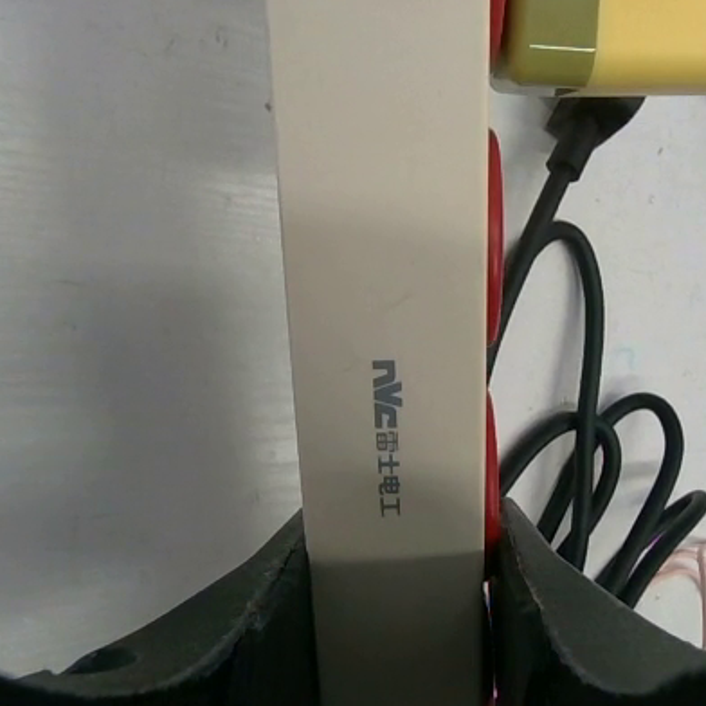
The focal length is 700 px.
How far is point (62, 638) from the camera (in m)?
0.167
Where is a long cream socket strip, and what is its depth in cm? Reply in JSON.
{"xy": [377, 31], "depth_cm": 8.5}
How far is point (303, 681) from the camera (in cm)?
10.4
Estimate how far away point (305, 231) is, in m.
0.091
